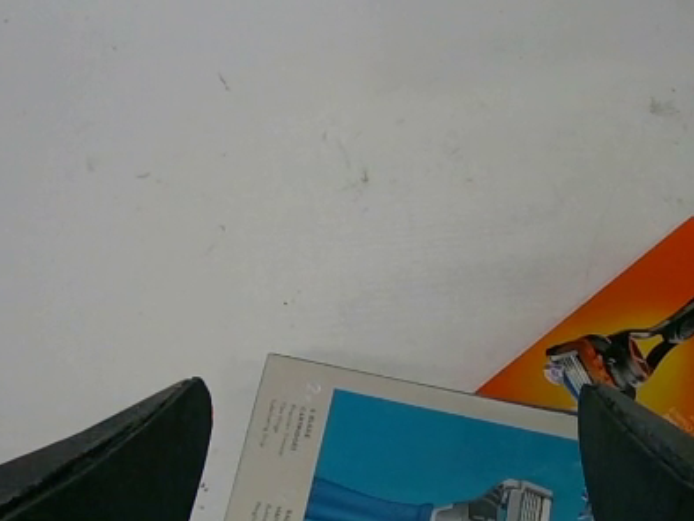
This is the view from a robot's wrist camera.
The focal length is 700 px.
Q1. how far between the spot at pixel (620, 138) and the spot at pixel (140, 136)
Give it in centimeters.
A1. 32.3

Q2. How far is the spot at pixel (638, 462) from where the picture was taken? Give it in centimeters.
A2. 10.4

Q3. Estimate the extra distance from the camera to the spot at pixel (360, 67) compared with the spot at pixel (132, 518). Give it in centimeters.
A3. 37.9

Q4. What's the z-distance of the spot at pixel (140, 136) from the camera? Give it in centimeters.
A4. 50.2

Q5. What's the 3D distance the spot at pixel (323, 127) to the spot at pixel (638, 462)? Give it in centimeters.
A5. 39.5

Q6. Need depth of the spot at pixel (620, 138) from the camera. Give it in centimeters.
A6. 42.7

Q7. Can you measure the spot at pixel (132, 518) to the spot at pixel (576, 166)? Give it in centimeters.
A7. 37.5

